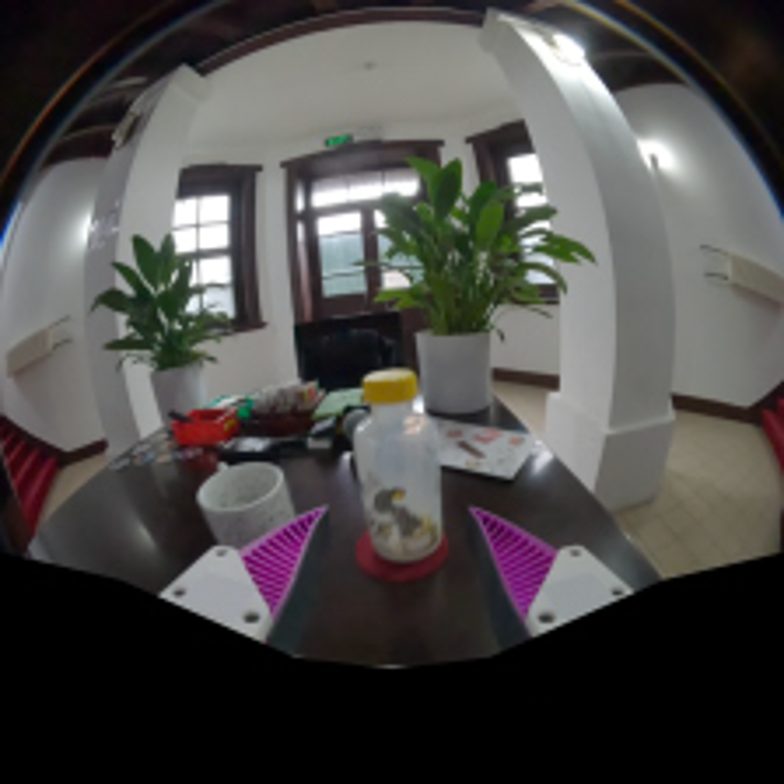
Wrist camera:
What's the bottle near (x=397, y=449)'s width? I need it in inches. Reply in plain English.
About 2.4 inches across.
